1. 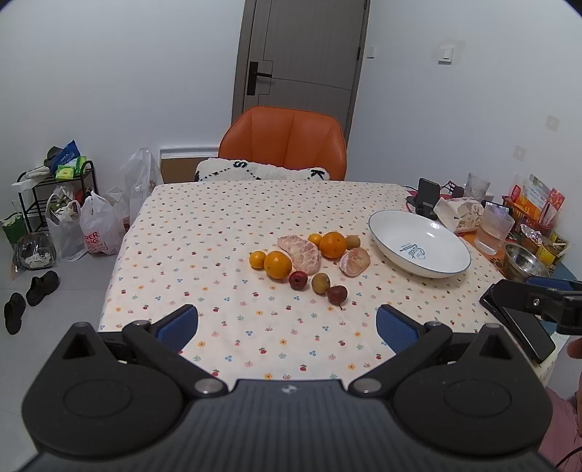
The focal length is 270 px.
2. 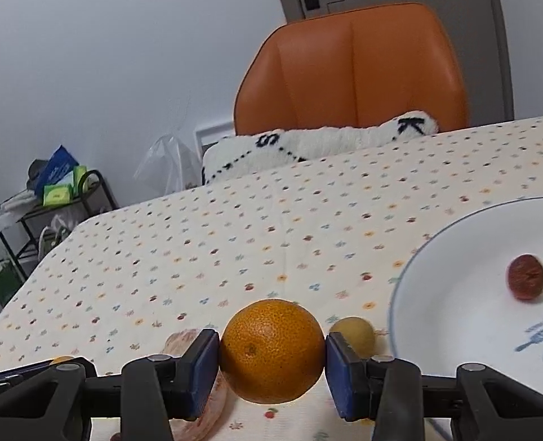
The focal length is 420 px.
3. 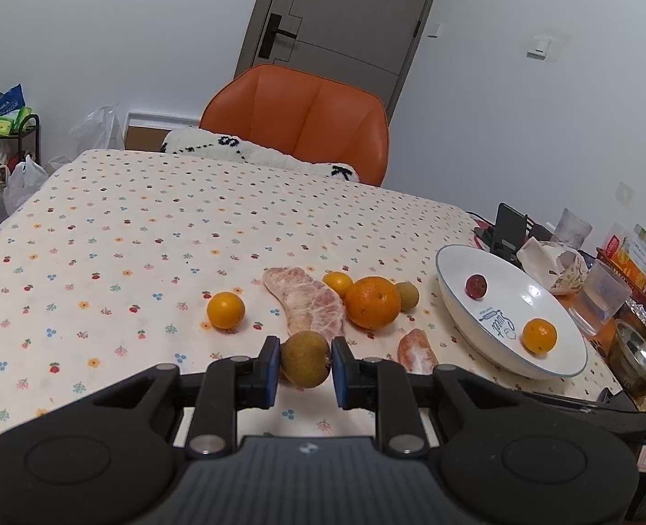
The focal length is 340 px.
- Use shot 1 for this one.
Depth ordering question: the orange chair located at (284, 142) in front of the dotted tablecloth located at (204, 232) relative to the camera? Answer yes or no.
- No.
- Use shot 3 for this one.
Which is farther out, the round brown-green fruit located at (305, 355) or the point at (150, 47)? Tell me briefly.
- The point at (150, 47) is deeper.
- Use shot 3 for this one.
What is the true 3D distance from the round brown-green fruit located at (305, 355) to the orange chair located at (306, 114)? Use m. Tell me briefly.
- roughly 0.803 m
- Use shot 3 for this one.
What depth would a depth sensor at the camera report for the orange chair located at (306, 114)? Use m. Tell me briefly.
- Depth: 0.824 m.
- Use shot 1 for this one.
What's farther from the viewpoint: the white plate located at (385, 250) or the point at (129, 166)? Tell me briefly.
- The point at (129, 166) is the more distant one.
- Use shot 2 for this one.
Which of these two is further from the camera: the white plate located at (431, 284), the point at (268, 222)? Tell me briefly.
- It's the point at (268, 222).
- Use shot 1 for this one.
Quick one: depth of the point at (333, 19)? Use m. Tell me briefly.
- Around 1.392 m.
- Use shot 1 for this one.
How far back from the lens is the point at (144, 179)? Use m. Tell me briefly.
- The point at (144, 179) sits about 1.450 m away.
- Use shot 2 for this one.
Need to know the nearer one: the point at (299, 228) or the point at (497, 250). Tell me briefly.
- I'd say the point at (497, 250).
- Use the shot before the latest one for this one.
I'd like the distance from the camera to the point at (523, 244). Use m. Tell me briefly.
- Somewhere near 0.237 m.
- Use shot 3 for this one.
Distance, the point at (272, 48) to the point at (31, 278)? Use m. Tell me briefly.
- It comes to 1.590 m.
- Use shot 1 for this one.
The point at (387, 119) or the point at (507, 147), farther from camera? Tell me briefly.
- That's the point at (387, 119).
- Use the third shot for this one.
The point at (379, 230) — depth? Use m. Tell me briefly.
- Somewhere near 0.441 m.
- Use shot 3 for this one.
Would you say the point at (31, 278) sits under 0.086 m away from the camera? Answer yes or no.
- No.
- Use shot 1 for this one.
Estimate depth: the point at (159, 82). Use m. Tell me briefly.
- The depth is 1.365 m.
